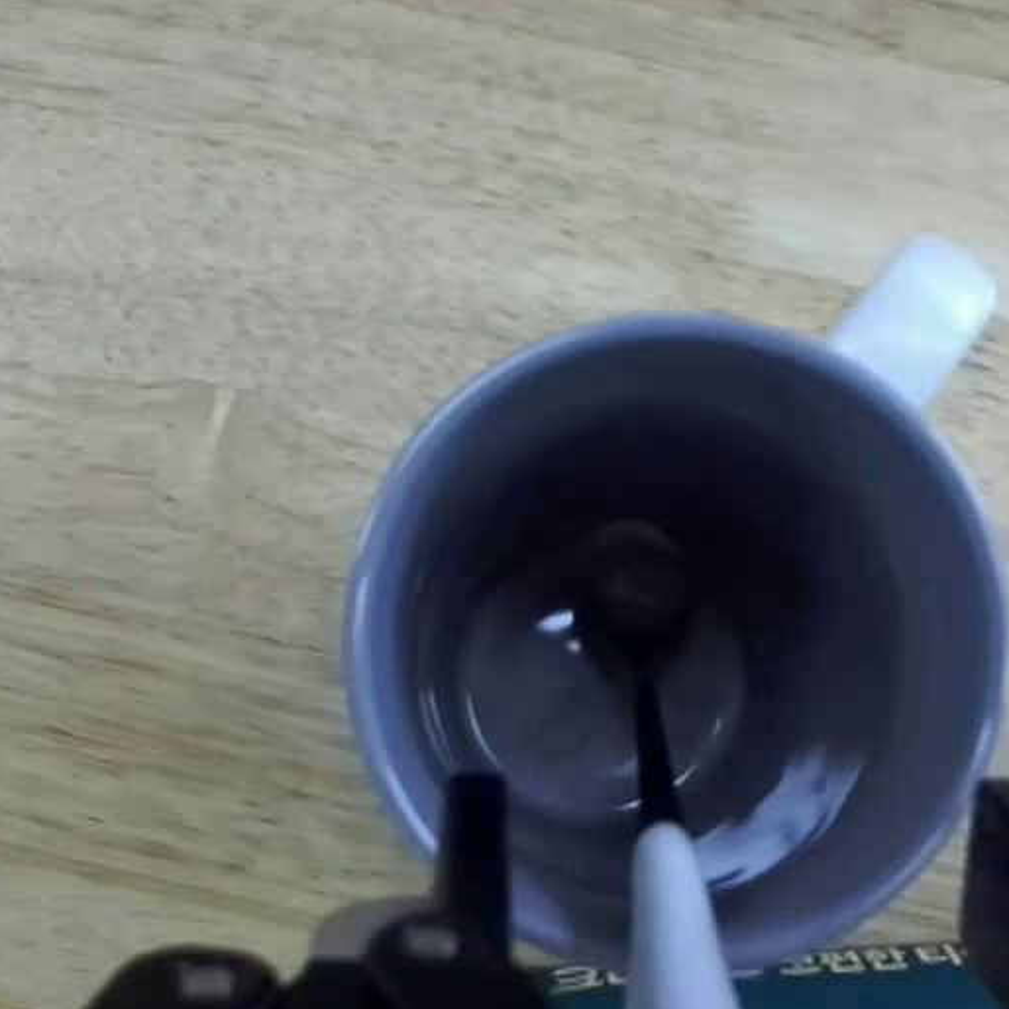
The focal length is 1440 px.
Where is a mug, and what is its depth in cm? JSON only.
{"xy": [721, 428], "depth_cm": 21.4}
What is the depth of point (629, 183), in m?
0.310
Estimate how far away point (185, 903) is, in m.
0.306
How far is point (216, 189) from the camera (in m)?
0.310
